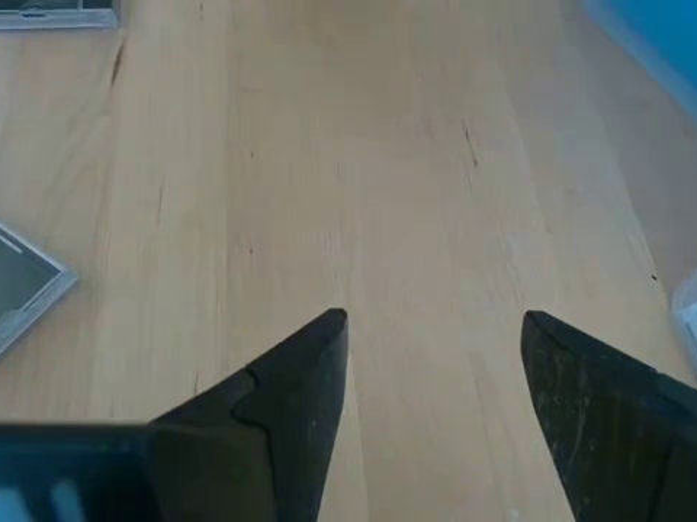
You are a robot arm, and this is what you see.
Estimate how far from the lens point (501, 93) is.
23.6 cm
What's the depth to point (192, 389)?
17.3 cm
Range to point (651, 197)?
21.4 cm
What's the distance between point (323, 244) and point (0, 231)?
12.4 cm
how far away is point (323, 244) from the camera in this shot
19.8 cm
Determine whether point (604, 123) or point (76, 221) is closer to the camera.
point (76, 221)
